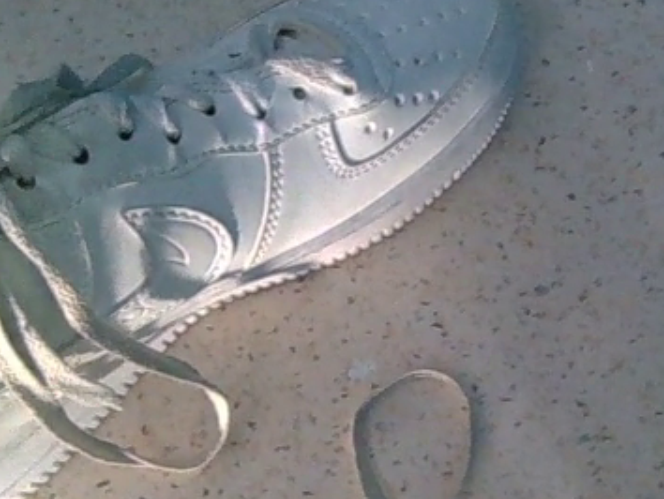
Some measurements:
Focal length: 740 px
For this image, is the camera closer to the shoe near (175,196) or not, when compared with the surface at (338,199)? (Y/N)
Y.
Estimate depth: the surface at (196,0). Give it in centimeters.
Its depth is about 32.7 centimeters.
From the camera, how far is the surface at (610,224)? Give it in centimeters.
The camera is 26.4 centimeters from the surface at (610,224).
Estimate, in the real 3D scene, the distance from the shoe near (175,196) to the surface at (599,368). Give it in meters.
approx 0.150 meters
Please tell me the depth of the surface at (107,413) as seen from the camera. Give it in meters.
It's 0.259 meters away.
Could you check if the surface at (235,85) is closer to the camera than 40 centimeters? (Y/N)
Y.
